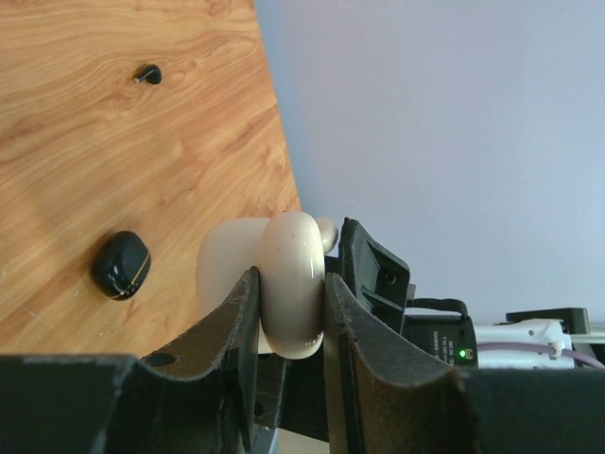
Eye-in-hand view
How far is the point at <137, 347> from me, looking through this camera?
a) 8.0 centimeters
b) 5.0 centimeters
a) 8.0 centimeters
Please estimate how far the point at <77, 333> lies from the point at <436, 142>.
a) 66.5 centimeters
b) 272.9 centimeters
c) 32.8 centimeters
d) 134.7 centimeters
a) 66.5 centimeters
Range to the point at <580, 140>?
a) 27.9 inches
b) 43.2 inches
a) 27.9 inches
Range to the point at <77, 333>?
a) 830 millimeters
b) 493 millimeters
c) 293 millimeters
c) 293 millimeters
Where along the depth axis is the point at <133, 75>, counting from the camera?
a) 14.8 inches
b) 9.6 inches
a) 14.8 inches
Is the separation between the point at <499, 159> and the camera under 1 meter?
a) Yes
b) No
a) Yes
